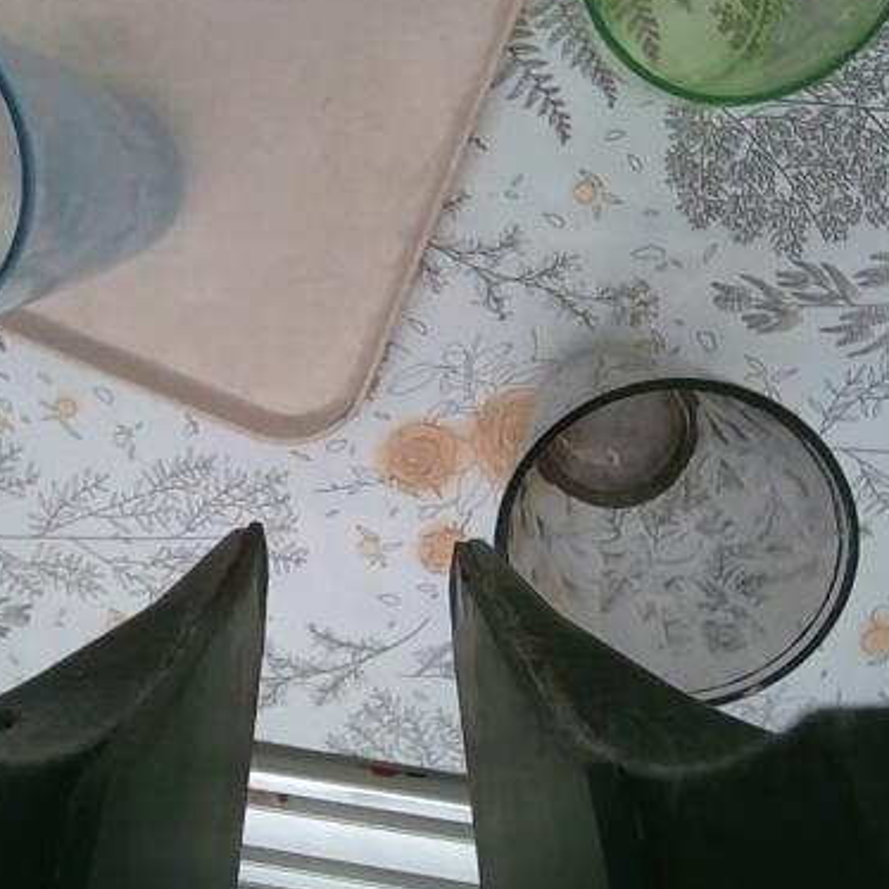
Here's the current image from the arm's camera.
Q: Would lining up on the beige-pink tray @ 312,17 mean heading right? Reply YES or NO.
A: NO.
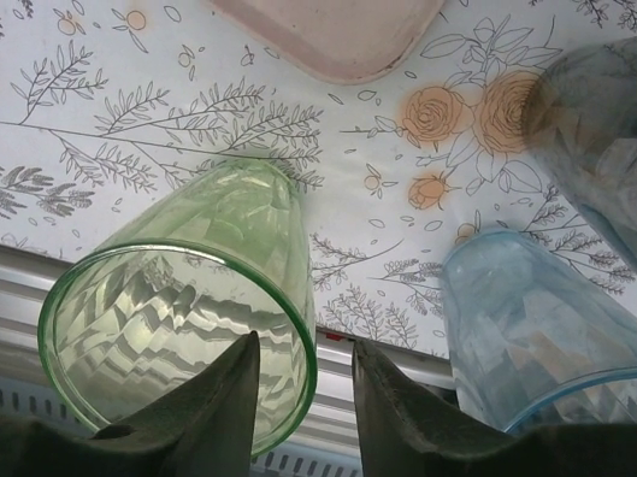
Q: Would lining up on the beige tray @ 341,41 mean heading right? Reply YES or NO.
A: YES.
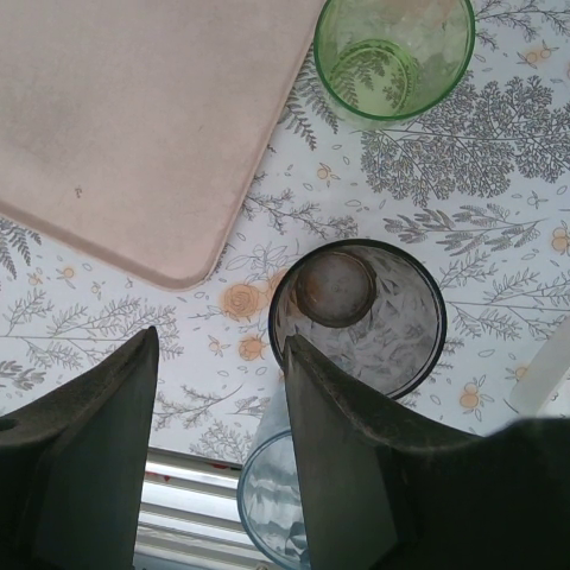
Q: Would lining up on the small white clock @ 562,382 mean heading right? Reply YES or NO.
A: YES.
